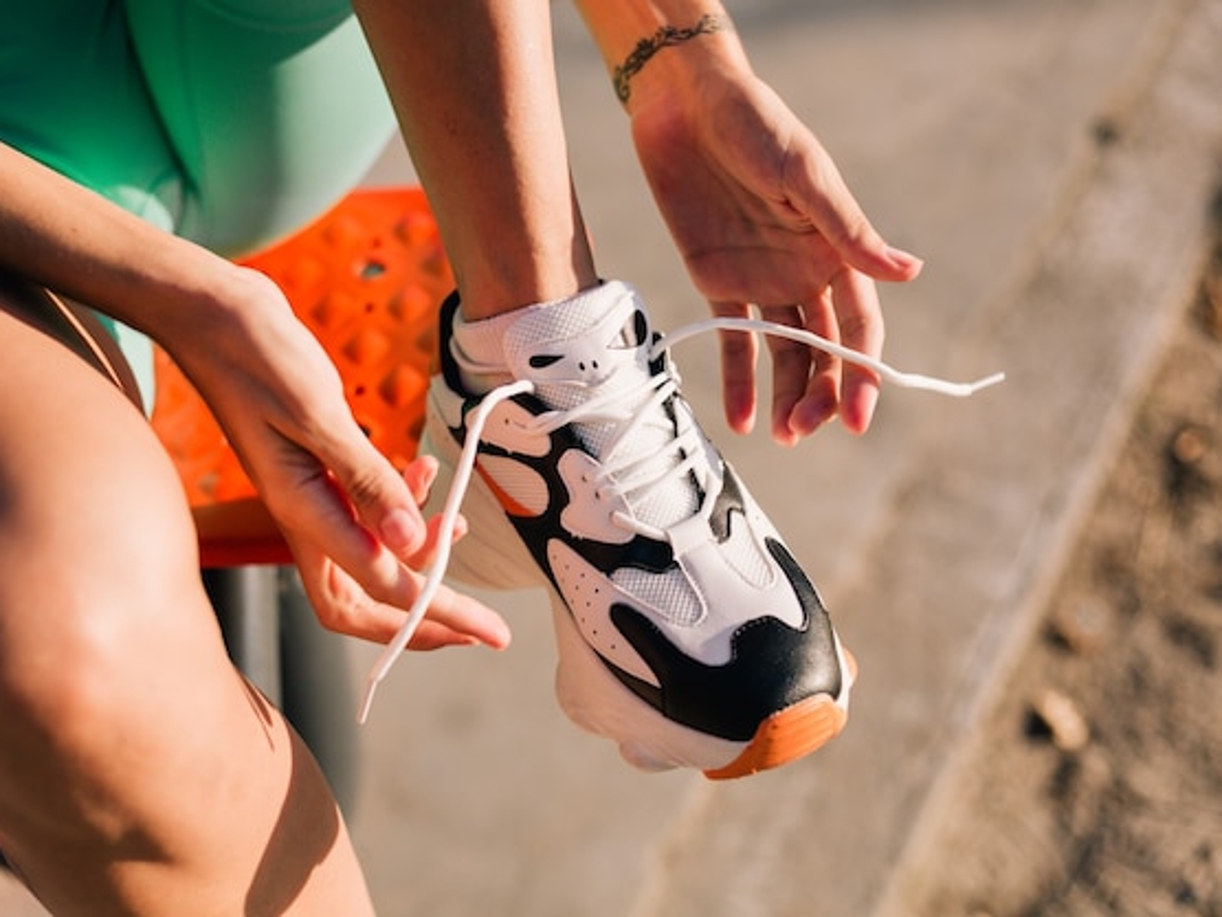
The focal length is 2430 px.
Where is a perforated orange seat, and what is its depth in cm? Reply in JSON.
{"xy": [363, 337], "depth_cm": 118.8}
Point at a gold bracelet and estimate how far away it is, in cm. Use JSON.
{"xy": [658, 45], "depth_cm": 118.8}
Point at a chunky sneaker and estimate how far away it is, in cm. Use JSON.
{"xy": [636, 542], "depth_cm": 107.2}
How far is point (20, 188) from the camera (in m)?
0.977
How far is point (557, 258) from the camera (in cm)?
108.3
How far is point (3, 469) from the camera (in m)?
0.901
